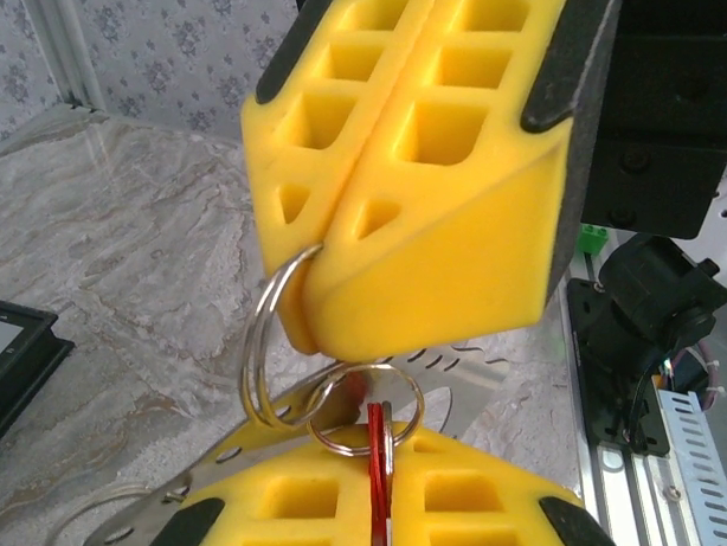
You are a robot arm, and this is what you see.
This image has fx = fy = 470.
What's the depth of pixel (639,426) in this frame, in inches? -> 15.8 in
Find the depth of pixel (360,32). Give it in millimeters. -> 75 mm
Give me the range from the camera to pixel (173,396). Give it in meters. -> 0.388 m
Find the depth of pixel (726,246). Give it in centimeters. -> 33.1 cm
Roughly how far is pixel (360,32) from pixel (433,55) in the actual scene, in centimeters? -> 1.5 cm
